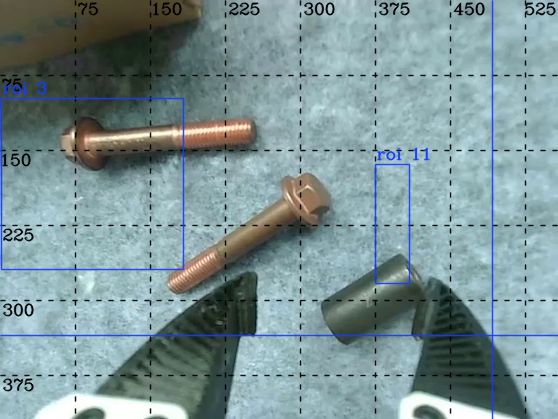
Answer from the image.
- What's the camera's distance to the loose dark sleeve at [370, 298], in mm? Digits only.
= 130
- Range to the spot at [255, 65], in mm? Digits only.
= 142
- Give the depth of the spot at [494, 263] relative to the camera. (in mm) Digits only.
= 132
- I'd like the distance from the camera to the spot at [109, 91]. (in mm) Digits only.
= 158
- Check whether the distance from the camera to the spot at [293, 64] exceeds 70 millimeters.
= Yep
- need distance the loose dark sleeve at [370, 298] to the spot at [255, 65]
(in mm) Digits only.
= 91
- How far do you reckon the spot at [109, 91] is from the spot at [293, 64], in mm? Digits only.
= 76
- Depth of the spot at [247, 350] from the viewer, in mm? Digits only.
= 161
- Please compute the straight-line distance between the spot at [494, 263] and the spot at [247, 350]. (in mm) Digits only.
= 99
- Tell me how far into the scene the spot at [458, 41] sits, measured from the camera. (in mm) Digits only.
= 125
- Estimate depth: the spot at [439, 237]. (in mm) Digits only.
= 135
